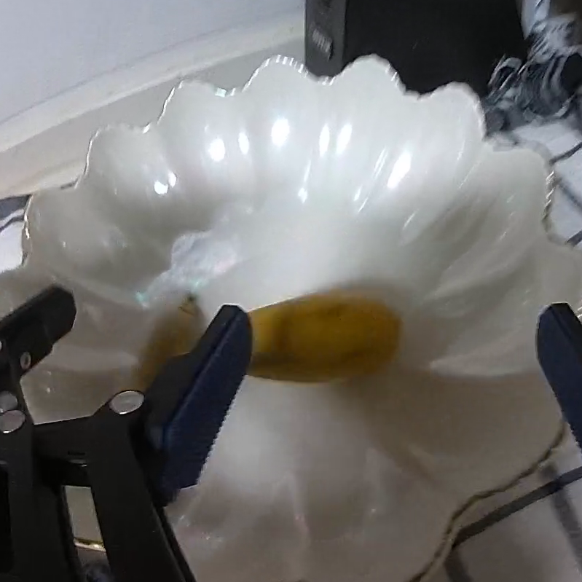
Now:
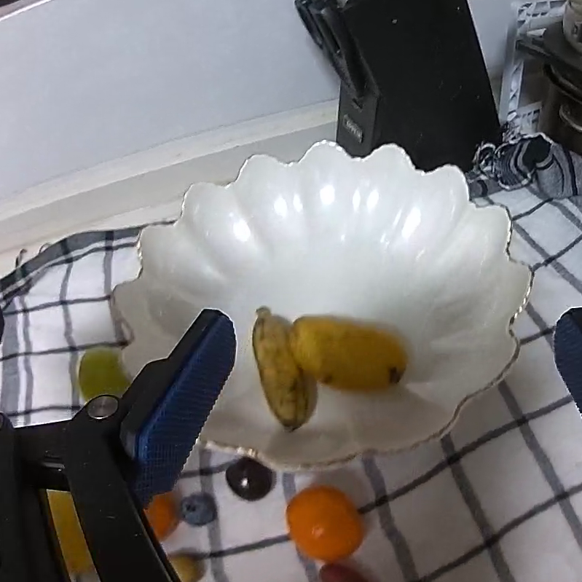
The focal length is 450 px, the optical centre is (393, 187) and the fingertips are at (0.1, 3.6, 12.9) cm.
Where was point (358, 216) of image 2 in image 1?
[325, 163]
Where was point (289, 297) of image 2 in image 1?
[233, 277]
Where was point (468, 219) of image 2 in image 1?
[482, 165]
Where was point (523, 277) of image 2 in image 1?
[563, 249]
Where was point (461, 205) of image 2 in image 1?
[472, 144]
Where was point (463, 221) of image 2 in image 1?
[476, 167]
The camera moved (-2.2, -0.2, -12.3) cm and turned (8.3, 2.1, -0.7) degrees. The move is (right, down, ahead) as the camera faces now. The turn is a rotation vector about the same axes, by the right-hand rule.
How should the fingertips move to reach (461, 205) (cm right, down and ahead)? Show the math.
Same point in image 1: (472, 144)
Lens distortion: small
Corrected for the turn = (472, 144) rotated by (-8.3, -2.1, 0.7) degrees = (455, 210)
Disparity in x = 455 - 461 = -6 px, too small to triangulate
Estimated depth ≈ 35.9 cm
Right of the camera = (x - centre x) × depth / focal length = (461 - 393) × 35.9 / 450 = 5.4 cm
Down from the camera = (y - centre y) × depth / focal length = (205 - 187) × 35.9 / 450 = 1.4 cm
From the fingertips = (right, down, depth) - fingertips = (5.4, 1.4, 35.9) - (0.1, 3.6, 12.9) = (5.3, -2.2, 23.0) cm
Between the fingers? no
